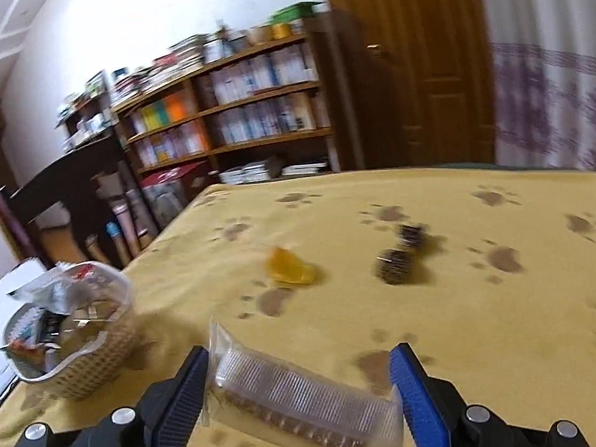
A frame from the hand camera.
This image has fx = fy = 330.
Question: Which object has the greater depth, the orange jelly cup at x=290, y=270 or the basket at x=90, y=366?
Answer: the orange jelly cup

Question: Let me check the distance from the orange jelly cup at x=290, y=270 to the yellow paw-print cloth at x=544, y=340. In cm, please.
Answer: 25.9 centimeters

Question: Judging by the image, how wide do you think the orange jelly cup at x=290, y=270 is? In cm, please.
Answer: 3.5 centimeters

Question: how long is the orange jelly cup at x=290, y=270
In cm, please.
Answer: 5.6 centimeters

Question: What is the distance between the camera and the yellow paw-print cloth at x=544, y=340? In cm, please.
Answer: 21.2 centimeters

